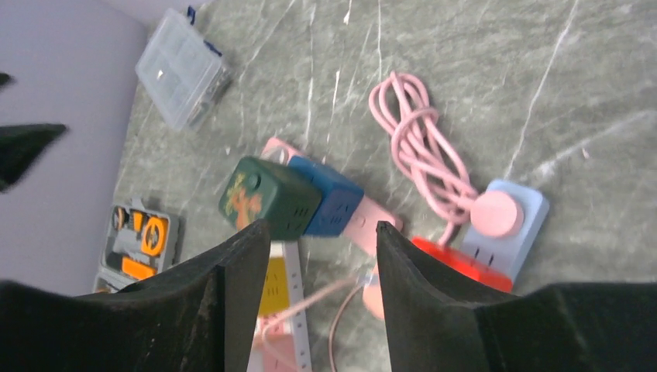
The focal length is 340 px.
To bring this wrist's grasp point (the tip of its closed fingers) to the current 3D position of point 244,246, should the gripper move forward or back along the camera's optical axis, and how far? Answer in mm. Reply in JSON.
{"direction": "back", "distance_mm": 41}

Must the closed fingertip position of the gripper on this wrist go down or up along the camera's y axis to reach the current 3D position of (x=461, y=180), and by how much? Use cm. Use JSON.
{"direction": "up", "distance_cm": 2.2}

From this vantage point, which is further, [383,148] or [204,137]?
[204,137]

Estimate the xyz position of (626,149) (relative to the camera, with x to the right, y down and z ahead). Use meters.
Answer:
(0.229, -0.028, 0.260)

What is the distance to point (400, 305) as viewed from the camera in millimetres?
91

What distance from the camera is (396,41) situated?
0.384 metres

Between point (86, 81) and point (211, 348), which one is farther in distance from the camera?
point (86, 81)

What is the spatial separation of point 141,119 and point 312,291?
517 millimetres

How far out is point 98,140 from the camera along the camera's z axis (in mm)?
673

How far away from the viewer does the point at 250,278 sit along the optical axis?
0.116m

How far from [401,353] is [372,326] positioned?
0.275 meters

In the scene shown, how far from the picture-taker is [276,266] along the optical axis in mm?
376

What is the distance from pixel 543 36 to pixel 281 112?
31.0cm

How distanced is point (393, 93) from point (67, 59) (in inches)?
24.73

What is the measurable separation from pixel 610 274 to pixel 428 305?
0.894ft

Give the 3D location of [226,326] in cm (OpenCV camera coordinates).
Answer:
(-2.9, 3.8, 9.0)

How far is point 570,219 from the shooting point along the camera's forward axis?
272 mm

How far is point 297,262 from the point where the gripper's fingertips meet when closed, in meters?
0.270

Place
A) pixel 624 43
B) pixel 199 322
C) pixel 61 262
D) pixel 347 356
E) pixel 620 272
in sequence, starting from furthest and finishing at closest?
pixel 61 262 > pixel 347 356 > pixel 624 43 > pixel 620 272 > pixel 199 322

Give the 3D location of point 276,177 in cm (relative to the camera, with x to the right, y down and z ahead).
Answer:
(-4.6, -0.6, 26.3)

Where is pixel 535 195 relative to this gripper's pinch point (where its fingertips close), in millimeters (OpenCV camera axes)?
(161, -10, 109)

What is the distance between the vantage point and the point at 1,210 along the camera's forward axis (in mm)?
559

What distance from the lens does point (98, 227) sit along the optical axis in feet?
2.234

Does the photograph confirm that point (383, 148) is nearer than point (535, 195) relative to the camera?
No

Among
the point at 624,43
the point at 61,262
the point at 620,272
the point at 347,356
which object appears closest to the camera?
the point at 620,272

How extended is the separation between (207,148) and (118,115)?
1.018 feet

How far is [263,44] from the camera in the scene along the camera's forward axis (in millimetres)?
505
